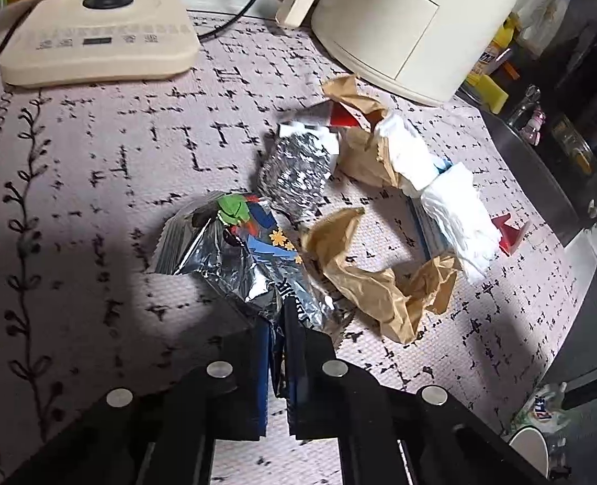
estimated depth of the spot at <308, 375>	83 mm
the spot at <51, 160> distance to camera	144 mm
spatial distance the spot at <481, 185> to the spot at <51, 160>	415 mm
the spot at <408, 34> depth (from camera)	285 mm
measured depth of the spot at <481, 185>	338 mm
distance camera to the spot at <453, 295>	215 mm
